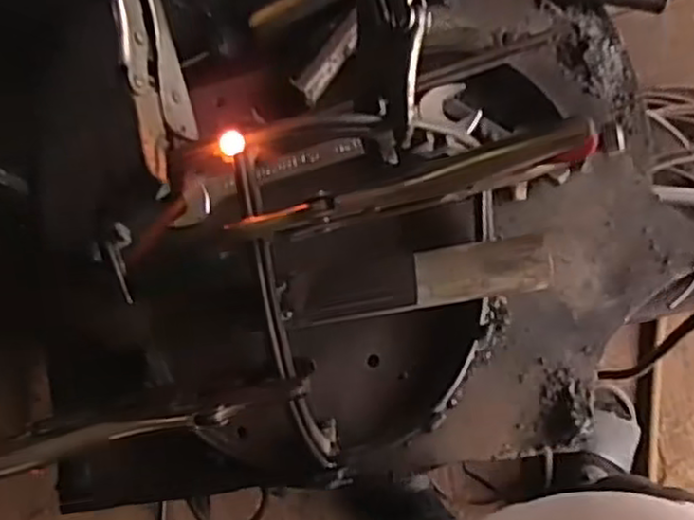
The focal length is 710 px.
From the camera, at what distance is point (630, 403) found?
116.5 centimetres

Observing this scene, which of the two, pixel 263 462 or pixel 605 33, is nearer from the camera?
pixel 263 462

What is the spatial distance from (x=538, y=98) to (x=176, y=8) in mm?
245

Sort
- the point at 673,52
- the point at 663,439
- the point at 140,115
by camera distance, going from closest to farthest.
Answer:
the point at 140,115, the point at 673,52, the point at 663,439

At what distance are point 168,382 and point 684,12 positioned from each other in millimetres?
647

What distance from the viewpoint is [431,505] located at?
116.5 centimetres

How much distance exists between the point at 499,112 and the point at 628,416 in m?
0.859

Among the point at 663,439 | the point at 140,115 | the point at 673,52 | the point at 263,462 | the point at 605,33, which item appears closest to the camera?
the point at 140,115

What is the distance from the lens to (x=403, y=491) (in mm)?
1182

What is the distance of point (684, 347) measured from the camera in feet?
3.909

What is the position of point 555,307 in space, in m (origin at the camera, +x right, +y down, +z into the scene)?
(0.125, 0.030, 0.443)

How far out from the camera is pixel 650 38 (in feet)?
2.539

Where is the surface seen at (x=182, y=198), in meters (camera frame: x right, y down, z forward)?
(-0.113, -0.042, 0.479)

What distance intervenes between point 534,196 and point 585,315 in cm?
8.0

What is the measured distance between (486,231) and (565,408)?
4.58 inches

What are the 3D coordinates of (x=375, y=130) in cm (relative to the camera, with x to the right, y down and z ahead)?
(1.4, -6.6, 37.4)

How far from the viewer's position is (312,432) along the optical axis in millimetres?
390

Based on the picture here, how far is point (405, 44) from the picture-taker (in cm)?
36.9

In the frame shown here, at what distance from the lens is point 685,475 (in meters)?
1.166

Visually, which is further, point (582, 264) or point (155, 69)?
point (582, 264)

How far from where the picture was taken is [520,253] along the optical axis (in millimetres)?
403

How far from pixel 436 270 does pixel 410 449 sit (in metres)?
0.114

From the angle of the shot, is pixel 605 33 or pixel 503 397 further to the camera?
pixel 605 33
